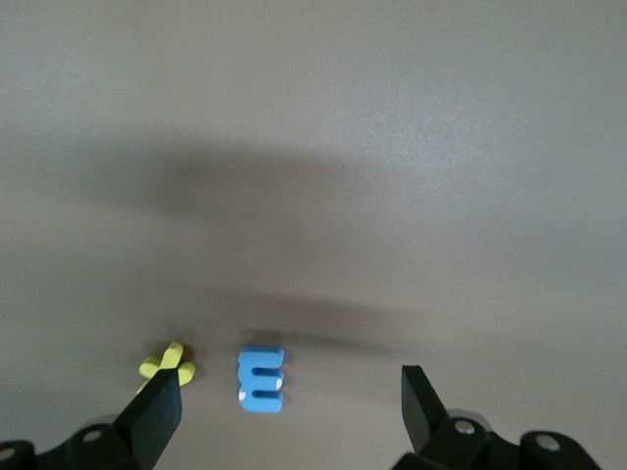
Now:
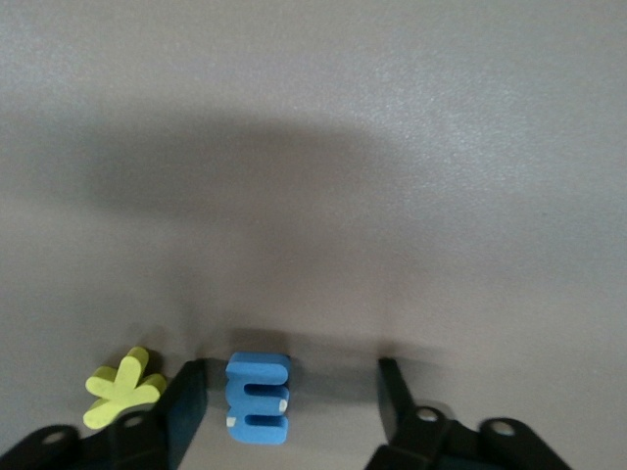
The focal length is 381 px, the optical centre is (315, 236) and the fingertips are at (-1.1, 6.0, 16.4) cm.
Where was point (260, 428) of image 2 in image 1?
[262, 400]
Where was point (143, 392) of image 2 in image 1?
[180, 374]
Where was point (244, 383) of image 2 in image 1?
[251, 367]
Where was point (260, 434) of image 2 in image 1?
[262, 404]
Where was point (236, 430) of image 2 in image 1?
[245, 402]
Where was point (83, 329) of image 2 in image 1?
[135, 330]
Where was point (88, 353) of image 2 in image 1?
[140, 347]
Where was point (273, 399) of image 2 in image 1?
[272, 379]
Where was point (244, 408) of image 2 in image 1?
[251, 385]
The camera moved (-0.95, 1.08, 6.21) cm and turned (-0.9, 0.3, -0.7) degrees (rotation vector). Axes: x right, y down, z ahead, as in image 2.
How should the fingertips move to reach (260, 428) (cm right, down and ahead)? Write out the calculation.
In image 1: (262, 400)
Lens distortion: small
Without the rotation = (262, 400) rotated by (0.9, -0.3, 0.7) degrees = (258, 392)
Disparity in y = 392 − 428 = -36 px
Pixels from centre = 392 − 236 = 156 px
Depth = (focal length × move down − pixels from centre × move ahead) ÷ disparity = (381 × 1.08 − 156 × 6.21) ÷ (-36) = (411.48 − 968.76) ÷ (-36) = -557.28 ÷ (-36) = 15.5 cm
Right of the camera = (x − centre x) × depth ÷ focal length = (260 − 315) × 15.5 ÷ 381 = -2.2 cm
Down from the camera = (y − centre y) × depth ÷ focal length = (428 − 236) × 15.5 ÷ 381 = 7.8 cm
From the fingertips = (right, down, depth) − fingertips = (-2.2, 7.8, 15.5) − (-1.1, 6.0, 16.4) = (-1.1, 1.8, -0.9) cm
Between the fingers? maybe
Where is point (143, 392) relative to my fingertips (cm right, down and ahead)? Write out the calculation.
In image 1: (180, 374)
Lens distortion: small
Without the rotation = (180, 374) rotated by (0.9, -0.3, 0.7) degrees = (177, 366)
Disparity in x = 177 − 143 = 34 px
Pixels from centre = 177 − 315 = -138 px
Depth = (focal length × move right − pixels from centre × move ahead) ÷ disparity = (381 × (-0.95) − (-138) × 6.21) ÷ 34 = (-361.95 − (-856.98)) ÷ 34 = 495.03 ÷ 34 = 14.6 cm
Right of the camera = (x − centre x) × depth ÷ focal length = (143 − 315) × 14.6 ÷ 381 = -6.6 cm
Down from the camera = (y − centre y) × depth ÷ focal length = (392 − 236) × 14.6 ÷ 381 = 6.0 cm
From the fingertips = (right, down, depth) − fingertips = (-6.6, 6.0, 14.6) − (-1.1, 6.0, 16.4) = (-5.5, 0.0, -1.8) cm
Between the fingers? no
